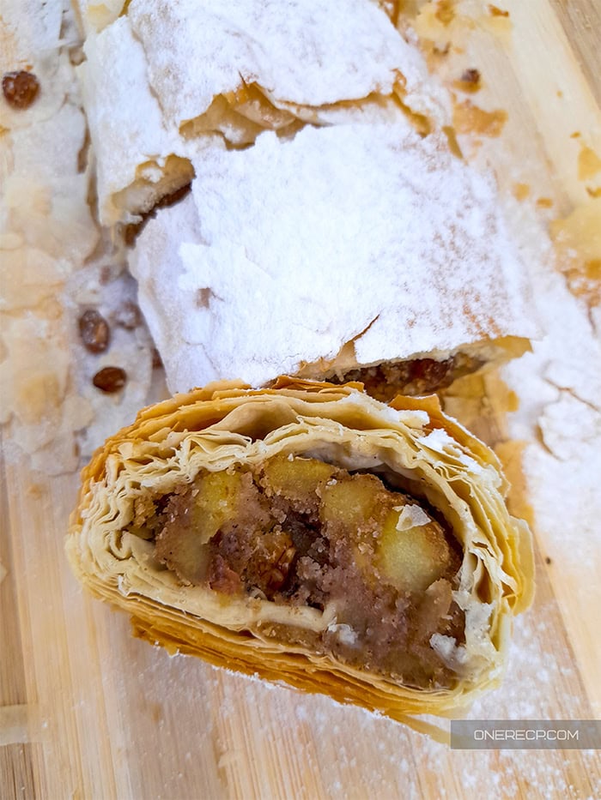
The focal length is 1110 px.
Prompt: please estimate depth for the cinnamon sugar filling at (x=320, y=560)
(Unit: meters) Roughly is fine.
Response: 0.25m.

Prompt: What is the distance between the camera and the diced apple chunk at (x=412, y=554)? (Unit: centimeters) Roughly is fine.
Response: 25cm.

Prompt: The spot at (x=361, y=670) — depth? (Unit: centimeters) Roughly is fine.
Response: 25cm.

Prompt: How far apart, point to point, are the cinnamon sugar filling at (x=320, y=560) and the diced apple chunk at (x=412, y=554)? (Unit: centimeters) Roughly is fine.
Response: 2cm.

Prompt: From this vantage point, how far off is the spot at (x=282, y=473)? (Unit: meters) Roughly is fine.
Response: 0.26m.

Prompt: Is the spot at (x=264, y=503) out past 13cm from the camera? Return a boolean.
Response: True

